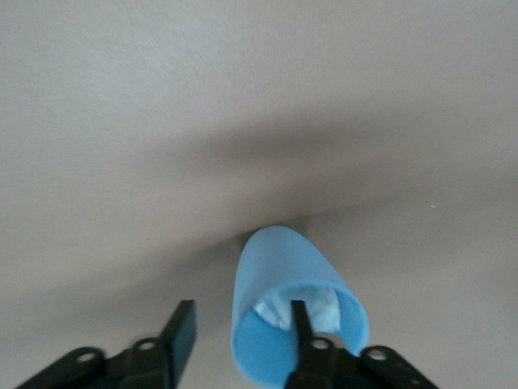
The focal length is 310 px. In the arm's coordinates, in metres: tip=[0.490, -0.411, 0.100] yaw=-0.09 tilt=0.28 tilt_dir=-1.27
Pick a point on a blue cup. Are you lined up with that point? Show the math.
Blue cup: at (279, 262)
Going straight down, the gripper lands at: (241, 310)
Error right in the image ~ 0.025 m
Error up in the image ~ 0.012 m
Image right, in the arm's axes = (cos(yaw), sin(yaw)) = (cos(-0.09), sin(-0.09)) = (0.996, -0.090)
Image up, in the arm's axes = (-sin(yaw), cos(yaw)) = (0.090, 0.996)
Move = error right * image right + error up * image up = 0.025 * (0.996, -0.090) + 0.012 * (0.090, 0.996) = (0.026, 0.010) m
Target = tip + move = (0.490, -0.411) + (0.026, 0.010) = (0.516, -0.401) m
Length of the move = sqrt(0.026**2 + 0.010**2) = 0.028 m
Lined up (within 0.02 m)? 0.028 >= 0.02, so no
